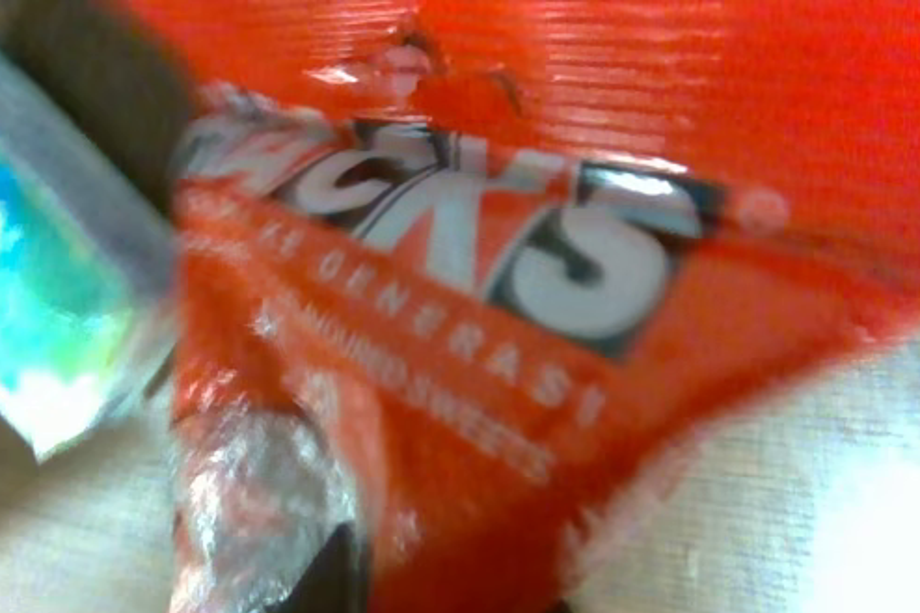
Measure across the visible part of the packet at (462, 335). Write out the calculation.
Physical size ≈ 11.4 cm
Endpoints: (181, 335), (902, 335)
Size in the image = 902 - 181 = 721 px
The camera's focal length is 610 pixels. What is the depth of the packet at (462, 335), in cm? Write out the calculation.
Depth = focal length × physical size / size in the image = 610 × 11.4 / 721 = 9.6 cm
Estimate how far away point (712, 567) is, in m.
0.115
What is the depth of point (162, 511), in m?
0.164
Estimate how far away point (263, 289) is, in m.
0.094
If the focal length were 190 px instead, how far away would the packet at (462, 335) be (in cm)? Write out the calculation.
Depth = focal length × physical size / size in the image = 190 × 11.4 / 721 = 3.0 cm
